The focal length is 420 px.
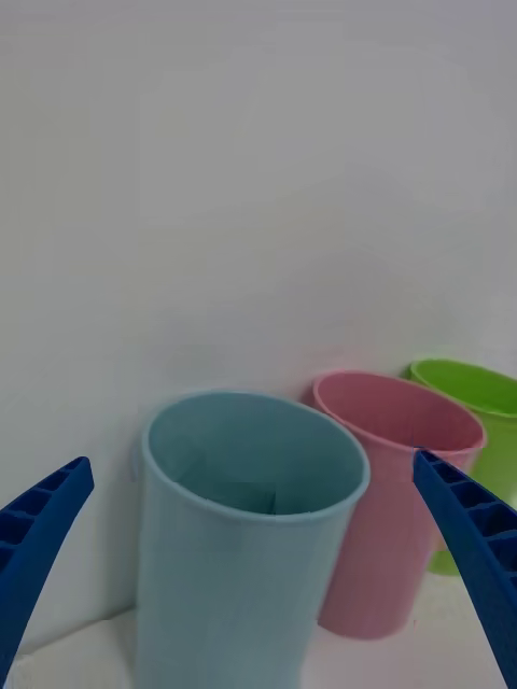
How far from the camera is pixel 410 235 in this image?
46.6 centimetres

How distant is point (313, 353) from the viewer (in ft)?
1.445

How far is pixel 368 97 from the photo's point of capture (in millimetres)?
373

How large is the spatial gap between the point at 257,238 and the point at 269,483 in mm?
223

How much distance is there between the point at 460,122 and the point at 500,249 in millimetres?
208

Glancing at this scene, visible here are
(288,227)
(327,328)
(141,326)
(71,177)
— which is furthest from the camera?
(327,328)

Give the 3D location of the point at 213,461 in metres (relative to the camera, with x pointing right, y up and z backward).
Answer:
(-0.039, -0.105, -0.388)

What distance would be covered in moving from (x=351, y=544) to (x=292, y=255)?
266 millimetres

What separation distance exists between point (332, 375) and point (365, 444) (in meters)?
0.121

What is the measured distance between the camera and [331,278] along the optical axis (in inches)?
16.50

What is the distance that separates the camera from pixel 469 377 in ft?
1.865

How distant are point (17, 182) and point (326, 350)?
0.312 meters

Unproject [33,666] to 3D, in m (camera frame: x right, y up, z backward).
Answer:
(-0.185, -0.266, -0.349)

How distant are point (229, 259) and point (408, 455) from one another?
0.216 m

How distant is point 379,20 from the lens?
35.4 cm

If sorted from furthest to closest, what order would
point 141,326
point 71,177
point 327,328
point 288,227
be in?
point 327,328
point 288,227
point 141,326
point 71,177

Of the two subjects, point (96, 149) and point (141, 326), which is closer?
point (96, 149)

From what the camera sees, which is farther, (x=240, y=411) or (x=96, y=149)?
(x=240, y=411)

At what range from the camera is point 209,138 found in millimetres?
305

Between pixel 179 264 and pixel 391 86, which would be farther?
pixel 391 86

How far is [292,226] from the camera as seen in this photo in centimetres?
37.1

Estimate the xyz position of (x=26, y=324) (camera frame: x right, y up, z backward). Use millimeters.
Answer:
(-151, 15, -276)

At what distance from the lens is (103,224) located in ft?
0.930
